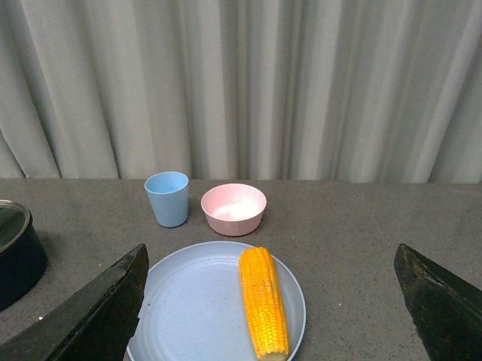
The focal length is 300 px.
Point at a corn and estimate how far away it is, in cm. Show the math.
Pixel: (260, 286)
Edge pixels: (245, 308), (281, 301)
Apparent size = sqrt((281 - 245)**2 + (308 - 301)**2) = 37 px
Actual size ~ 4.4 cm
Distance from the camera = focal length * actual size / apparent size = 300 * 4.4 / 37 = 35.7 cm
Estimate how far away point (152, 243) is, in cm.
51.7
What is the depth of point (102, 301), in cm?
7.2
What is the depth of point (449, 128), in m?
0.65
